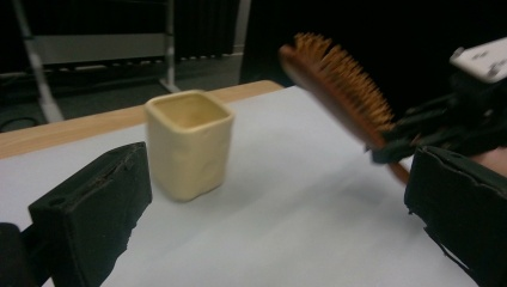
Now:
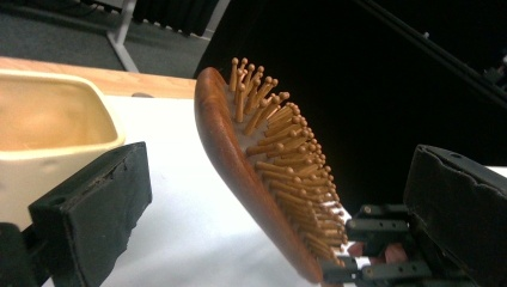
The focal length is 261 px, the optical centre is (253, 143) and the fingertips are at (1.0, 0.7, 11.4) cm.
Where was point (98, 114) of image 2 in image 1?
[211, 107]
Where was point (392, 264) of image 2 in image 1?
[436, 134]
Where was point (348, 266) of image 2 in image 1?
[406, 142]
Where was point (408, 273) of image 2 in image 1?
[448, 135]
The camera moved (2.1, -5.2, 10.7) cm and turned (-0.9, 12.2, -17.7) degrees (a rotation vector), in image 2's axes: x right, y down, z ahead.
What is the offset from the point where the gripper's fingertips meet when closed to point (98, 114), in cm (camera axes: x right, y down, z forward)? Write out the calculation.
In image 1: (211, 107)
Lens distortion: small
Corrected for the turn = (211, 107) rotated by (0.9, -12.2, 17.7) degrees = (167, 80)
Disparity in x = 167 - 98 = 69 px
Pixels from centre = 167 - 253 = -86 px
Depth = (focal length · move right - pixels from centre · move ahead) / disparity = (261 · 2.1 - (-86) · 10.7) / 69 = (548.1 - (-920.2)) / 69 = 1468.3 / 69 = 21.3 cm
Right of the camera ≈ -12.8 cm
Down from the camera ≈ -2.4 cm
Offset = (right, down, depth) - fingertips = (-12.8, -2.4, 21.3) - (1.0, 0.7, 11.4) = (-13.8, -3.1, 9.9) cm
Would closing now pinch that exact spot? no
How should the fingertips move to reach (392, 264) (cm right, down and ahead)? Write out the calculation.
In image 1: (436, 134)
Lens distortion: small
Corrected for the turn = (436, 134) rotated by (0.9, -12.2, 17.7) degrees = (359, 173)
Disparity in y = 173 - 264 = -91 px
Pixels from centre = 173 - 143 = 30 px
Depth = (focal length · move down - pixels from centre · move ahead) / disparity = (261 · (-5.2) - 30 · 10.7) / (-91) = (-1357.2 - 321) / (-91) = -1678.2 / (-91) = 18.4 cm
Right of the camera ≈ 9.9 cm
Down from the camera ≈ 8.7 cm
Offset = (right, down, depth) - fingertips = (9.9, 8.7, 18.4) - (1.0, 0.7, 11.4) = (8.9, 8.0, 7.0) cm
Would closing now pinch that exact spot? no
